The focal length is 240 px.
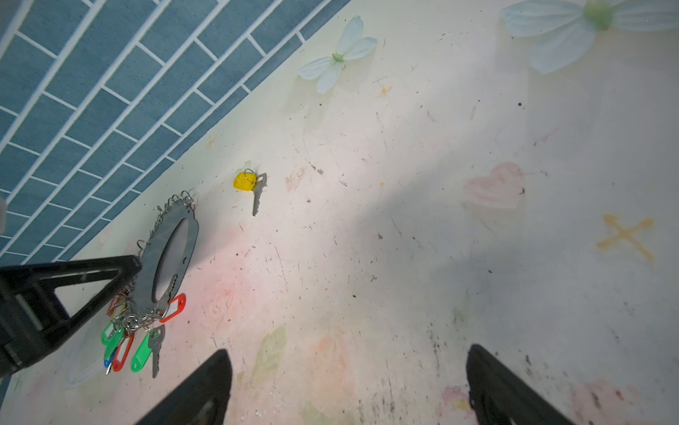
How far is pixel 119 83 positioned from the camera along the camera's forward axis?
1.184ft

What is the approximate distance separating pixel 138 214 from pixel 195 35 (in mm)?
322

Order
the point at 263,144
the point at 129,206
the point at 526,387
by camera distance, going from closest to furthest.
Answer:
the point at 526,387 → the point at 263,144 → the point at 129,206

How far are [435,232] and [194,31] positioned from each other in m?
0.420

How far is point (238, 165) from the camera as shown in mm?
344

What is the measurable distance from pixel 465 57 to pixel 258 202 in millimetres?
257

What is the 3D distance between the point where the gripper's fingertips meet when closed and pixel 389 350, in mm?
87

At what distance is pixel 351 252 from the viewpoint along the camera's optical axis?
20.7 centimetres

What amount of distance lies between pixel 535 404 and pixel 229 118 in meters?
0.472

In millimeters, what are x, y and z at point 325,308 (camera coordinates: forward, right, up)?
(202, -17, -69)

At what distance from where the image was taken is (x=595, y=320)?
12.4 centimetres

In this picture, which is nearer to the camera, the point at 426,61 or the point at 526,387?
the point at 526,387

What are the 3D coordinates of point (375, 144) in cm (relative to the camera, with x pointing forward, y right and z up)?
(23.4, 2.9, 7.0)

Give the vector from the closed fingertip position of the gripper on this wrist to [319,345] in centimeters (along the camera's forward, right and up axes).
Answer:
(10.0, -2.0, -4.3)

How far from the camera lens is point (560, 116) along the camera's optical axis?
0.163 m

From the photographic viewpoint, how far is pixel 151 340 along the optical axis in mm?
307

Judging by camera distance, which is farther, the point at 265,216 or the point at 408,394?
the point at 265,216

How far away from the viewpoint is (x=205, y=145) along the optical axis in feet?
1.375

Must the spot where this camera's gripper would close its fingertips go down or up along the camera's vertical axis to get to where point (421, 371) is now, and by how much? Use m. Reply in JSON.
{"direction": "down", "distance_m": 0.039}

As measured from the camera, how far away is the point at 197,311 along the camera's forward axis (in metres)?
0.283

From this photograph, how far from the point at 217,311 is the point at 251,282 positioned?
54 millimetres

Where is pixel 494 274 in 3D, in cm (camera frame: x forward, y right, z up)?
(15.2, 9.4, -3.1)

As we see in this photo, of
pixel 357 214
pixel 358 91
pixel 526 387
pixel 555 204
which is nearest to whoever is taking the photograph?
pixel 526 387

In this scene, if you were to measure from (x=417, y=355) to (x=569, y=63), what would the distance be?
220 millimetres

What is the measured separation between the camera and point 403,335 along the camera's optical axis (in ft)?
0.545

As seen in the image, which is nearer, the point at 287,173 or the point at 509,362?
the point at 509,362

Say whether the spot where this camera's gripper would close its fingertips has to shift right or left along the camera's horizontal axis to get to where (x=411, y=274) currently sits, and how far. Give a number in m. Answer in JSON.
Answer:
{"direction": "right", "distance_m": 0.050}
